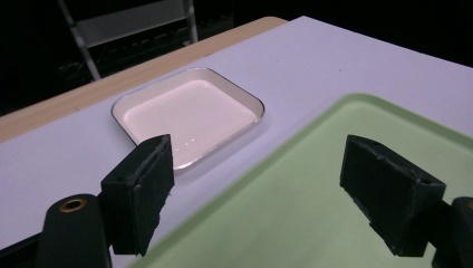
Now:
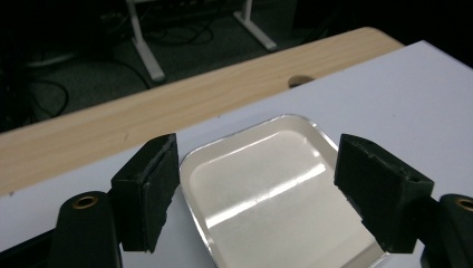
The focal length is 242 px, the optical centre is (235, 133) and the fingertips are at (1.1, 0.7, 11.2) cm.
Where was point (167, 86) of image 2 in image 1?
[109, 77]
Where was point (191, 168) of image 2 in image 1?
[124, 110]
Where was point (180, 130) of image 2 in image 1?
[116, 94]
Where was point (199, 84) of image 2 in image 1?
[134, 71]
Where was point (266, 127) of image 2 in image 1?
[179, 78]
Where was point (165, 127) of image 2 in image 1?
[107, 100]
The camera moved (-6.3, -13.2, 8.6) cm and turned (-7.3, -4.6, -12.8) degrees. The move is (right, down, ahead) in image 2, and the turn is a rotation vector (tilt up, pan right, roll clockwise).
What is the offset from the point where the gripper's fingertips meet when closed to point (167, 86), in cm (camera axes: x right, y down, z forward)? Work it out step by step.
Match in image 1: (109, 77)
Lens distortion: small
With the camera's turn undone = (109, 77) rotated by (7.3, 4.6, 12.8) degrees = (146, 21)
Parallax in y = 21 - 86 = -65 px
Pixels from centre = 21 - 133 = -112 px
Depth = (focal length * move down - pixels from centre * move ahead) / parallax = (242 * (-13.2) - (-112) * 8.6) / (-65) = (-3194.4 - (-963.2)) / (-65) = -2231.2 / (-65) = 34.3 cm
Right of the camera = (x - centre x) * depth / focal length = (167 - 235) * 34.3 / 242 = -9.6 cm
Down from the camera = (y - centre y) * depth / focal length = (86 - 133) * 34.3 / 242 = -6.7 cm
From the fingertips = (right, down, depth) - fingertips = (-9.6, -6.7, 34.3) - (1.1, 0.7, 11.2) = (-10.7, -7.4, 23.1) cm
Would closing now pinch that exact spot? no
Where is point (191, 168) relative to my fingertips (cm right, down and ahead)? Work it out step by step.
Match in image 1: (124, 110)
Lens distortion: small
With the camera's turn undone = (124, 110) rotated by (7.3, 4.6, 12.8) degrees = (155, 58)
Parallax in y = 58 - 168 = -110 px
Pixels from centre = 58 - 133 = -75 px
Depth = (focal length * move down - pixels from centre * move ahead) / parallax = (242 * (-13.2) - (-75) * 8.6) / (-110) = (-3194.4 - (-645)) / (-110) = -2549.4 / (-110) = 23.2 cm
Right of the camera = (x - centre x) * depth / focal length = (191 - 235) * 23.2 / 242 = -4.2 cm
Down from the camera = (y - centre y) * depth / focal length = (168 - 133) * 23.2 / 242 = 3.4 cm
From the fingertips = (right, down, depth) - fingertips = (-4.2, 3.4, 23.2) - (1.1, 0.7, 11.2) = (-5.3, 2.7, 12.0) cm
Would closing now pinch that exact spot? no
